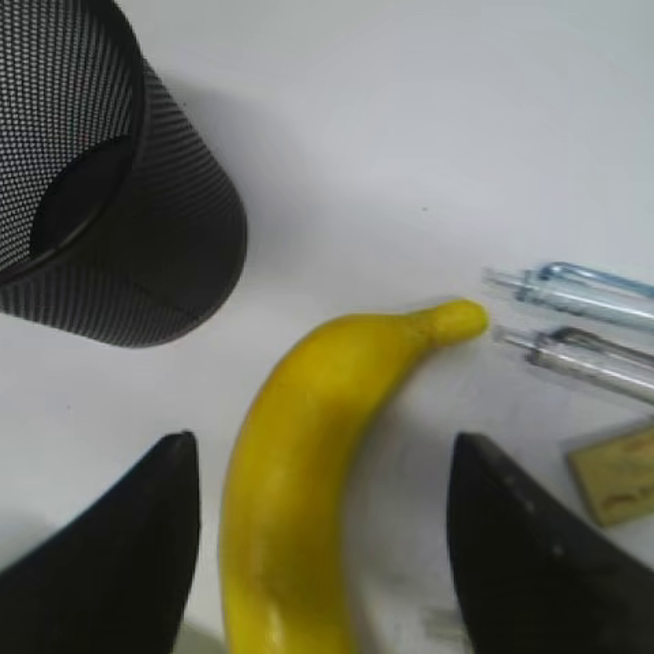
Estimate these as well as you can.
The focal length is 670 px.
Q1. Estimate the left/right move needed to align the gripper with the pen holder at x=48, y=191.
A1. left: 9.6 centimeters

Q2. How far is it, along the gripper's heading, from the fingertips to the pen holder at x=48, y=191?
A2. 13.9 centimeters

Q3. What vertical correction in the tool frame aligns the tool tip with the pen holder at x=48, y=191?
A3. up: 2.7 centimeters

